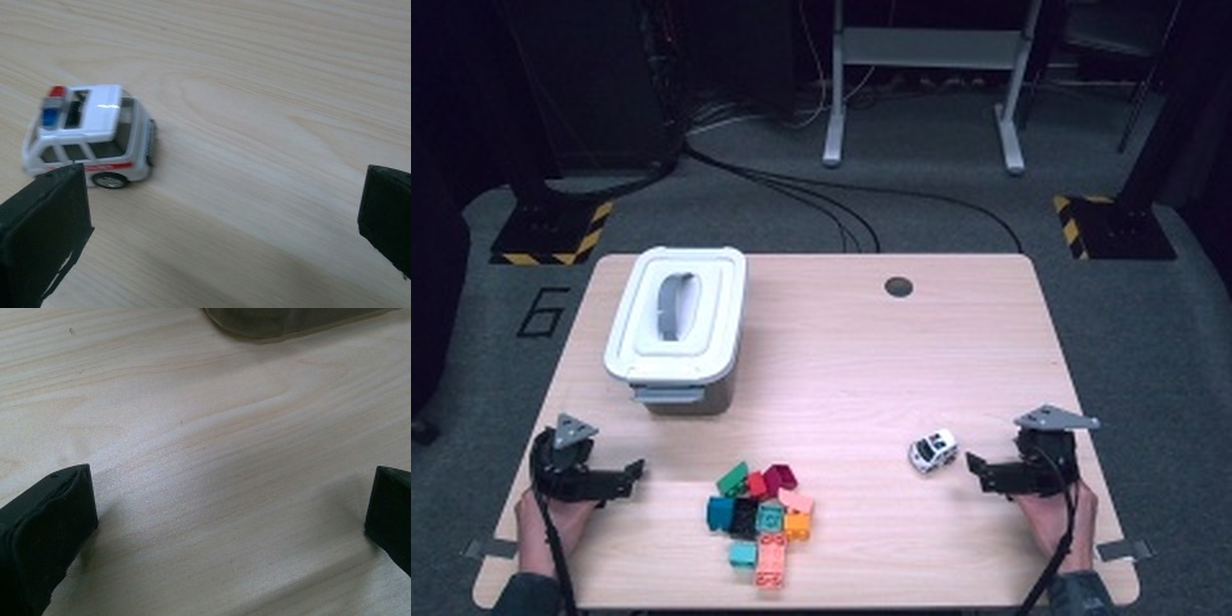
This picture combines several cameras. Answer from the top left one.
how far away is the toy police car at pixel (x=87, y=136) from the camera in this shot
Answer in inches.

The depth of the toy police car at pixel (x=87, y=136) is 4.5in.

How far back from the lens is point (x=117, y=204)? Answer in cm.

Measured from the camera, point (x=117, y=204) is 13.6cm away.

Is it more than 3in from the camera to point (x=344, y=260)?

yes

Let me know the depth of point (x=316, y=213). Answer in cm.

In camera coordinates, point (x=316, y=213) has a depth of 12.9cm.

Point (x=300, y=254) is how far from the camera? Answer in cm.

From the lens, point (x=300, y=254) is about 12.1cm away.

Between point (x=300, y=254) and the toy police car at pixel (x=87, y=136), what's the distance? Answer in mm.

A string stretched from point (x=300, y=254) to the toy police car at pixel (x=87, y=136) would measure 103mm.

